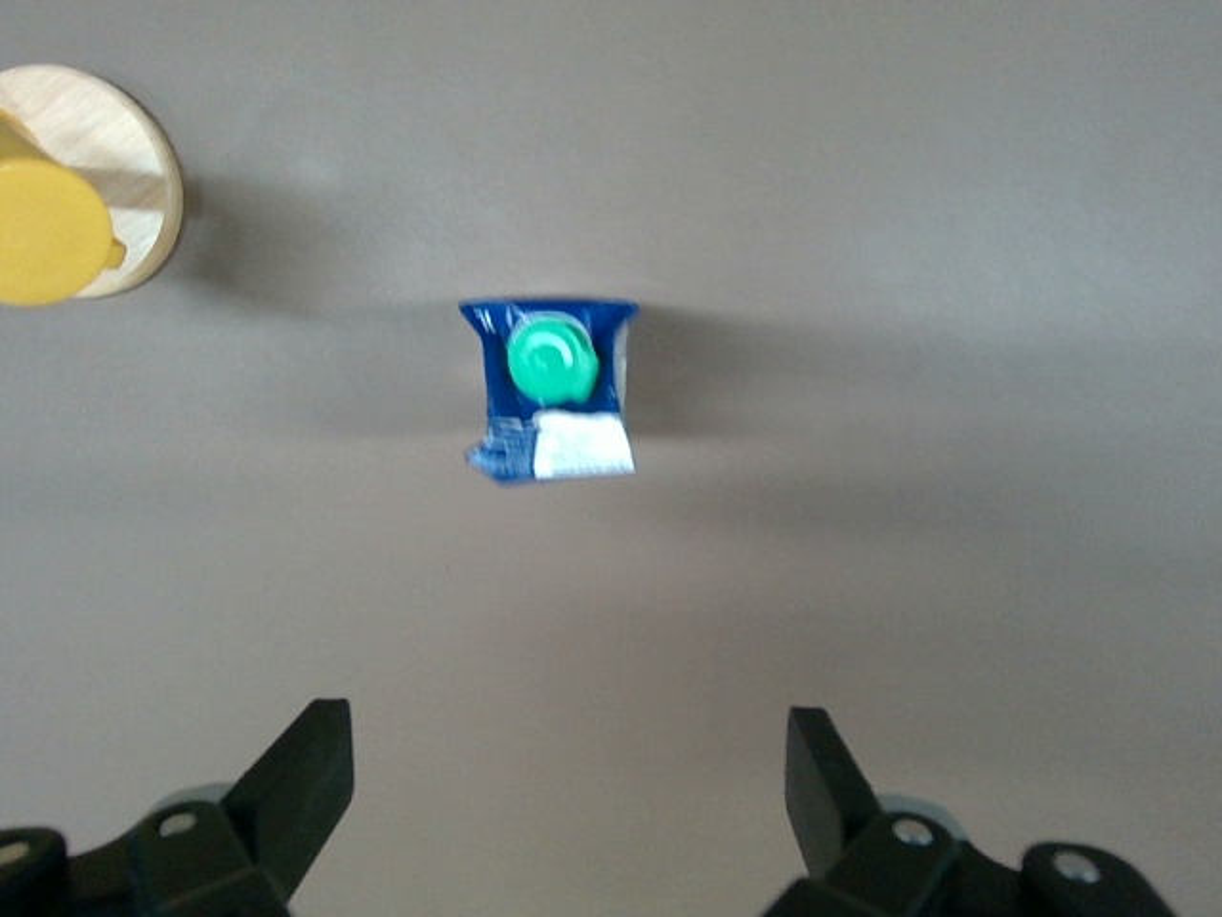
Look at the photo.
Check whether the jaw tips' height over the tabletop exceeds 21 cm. Yes.
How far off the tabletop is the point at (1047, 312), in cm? Its height is 0.0 cm.
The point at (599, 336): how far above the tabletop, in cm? It's 18.9 cm up.
